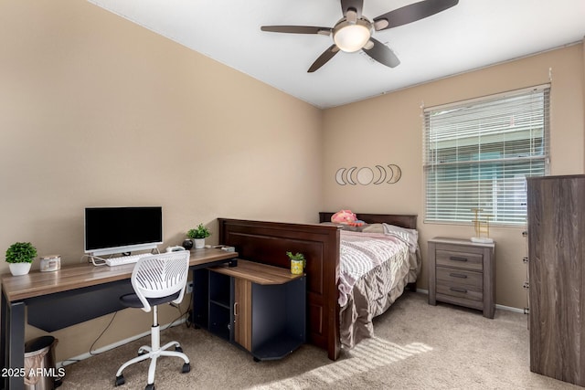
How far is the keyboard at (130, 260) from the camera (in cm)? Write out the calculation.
Edges: (105, 262), (149, 255)
Real span ≈ 35.8 cm
Span in pixels = sqrt((149 - 105)^2 + (262 - 255)^2) = 45 px
Focal length ≈ 270 px
Distance = focal length * real span / span in pixels = 270 * 35.8 / 45 = 214.8 cm
